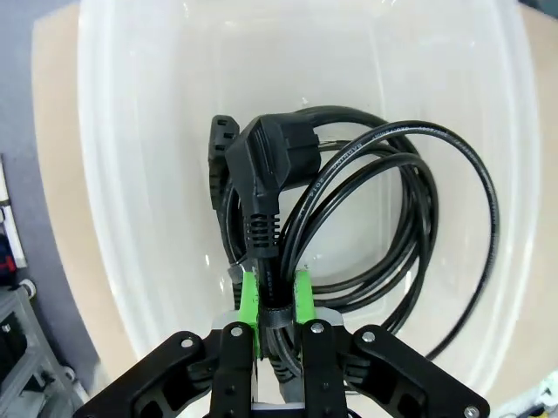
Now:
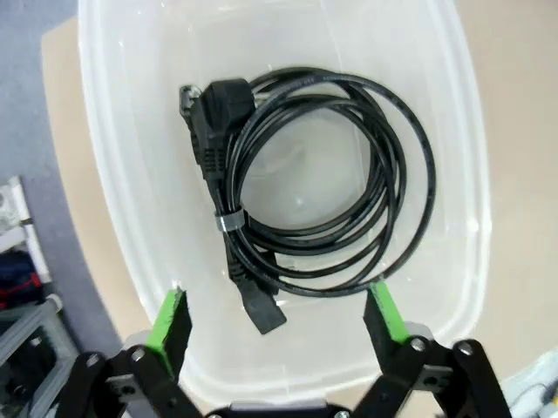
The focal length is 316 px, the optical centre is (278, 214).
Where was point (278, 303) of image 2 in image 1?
hidden
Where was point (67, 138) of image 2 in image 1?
[54, 152]
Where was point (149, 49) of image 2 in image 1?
[162, 58]
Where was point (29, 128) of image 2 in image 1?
[15, 105]
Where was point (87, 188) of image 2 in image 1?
[75, 213]
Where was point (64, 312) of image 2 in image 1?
[36, 299]
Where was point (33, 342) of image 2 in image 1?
[4, 328]
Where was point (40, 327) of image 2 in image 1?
[12, 314]
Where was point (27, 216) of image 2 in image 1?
[5, 197]
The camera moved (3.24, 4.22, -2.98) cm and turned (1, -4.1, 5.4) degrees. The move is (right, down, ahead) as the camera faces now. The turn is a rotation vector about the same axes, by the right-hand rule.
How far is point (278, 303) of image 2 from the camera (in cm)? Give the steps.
In image 1: hidden, so can't triangulate
Depth by eye ~ 29.8 cm
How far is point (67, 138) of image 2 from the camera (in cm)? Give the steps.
In image 1: (54, 152)
Lens distortion: too large to triangulate
Depth by eye ~ 24.8 cm
